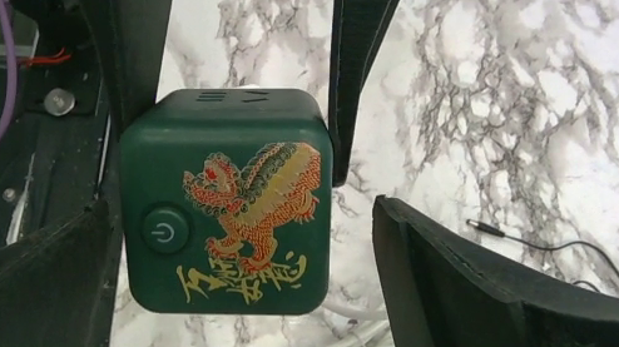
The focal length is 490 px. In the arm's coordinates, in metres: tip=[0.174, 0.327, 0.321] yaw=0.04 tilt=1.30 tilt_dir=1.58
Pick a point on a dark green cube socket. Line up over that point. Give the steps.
Dark green cube socket: at (227, 168)
Going straight down, the gripper lands at: (244, 210)
Error right in the image: about -0.006 m
Error up in the image: about 0.003 m
Image right, in the arm's axes = (cos(yaw), sin(yaw)) = (cos(0.04), sin(0.04)) = (0.999, 0.040)
Image up, in the arm's axes = (-sin(yaw), cos(yaw)) = (-0.040, 0.999)
Move = error right * image right + error up * image up = -0.006 * (0.999, 0.040) + 0.003 * (-0.040, 0.999) = (-0.006, 0.003) m
New position = tip + move = (0.174, 0.327) + (-0.006, 0.003) = (0.168, 0.330) m
Distance to move = sqrt((-0.006)^2 + 0.003^2) = 0.007 m
Lined up before moving (within 0.02 m)? 0.007 < 0.02, so yes
